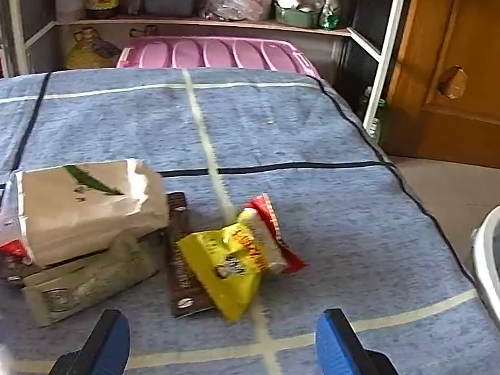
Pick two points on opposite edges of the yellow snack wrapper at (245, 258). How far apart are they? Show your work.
Physical size ≈ 5.1 cm
Edge pixels: (201, 283), (281, 239)
Size in the image = √((281 − 201)² + (283 − 239)²) = 91 px
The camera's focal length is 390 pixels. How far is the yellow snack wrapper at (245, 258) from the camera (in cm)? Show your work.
Distance = focal length × physical size ÷ size in the image = 390 × 5.1 ÷ 91 = 21.9 cm
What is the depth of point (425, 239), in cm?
26.5
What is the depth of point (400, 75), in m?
1.13
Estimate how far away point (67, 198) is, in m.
0.21
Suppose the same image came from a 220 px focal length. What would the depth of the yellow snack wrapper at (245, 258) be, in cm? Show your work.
Distance = focal length × physical size ÷ size in the image = 220 × 5.1 ÷ 91 = 12.3 cm
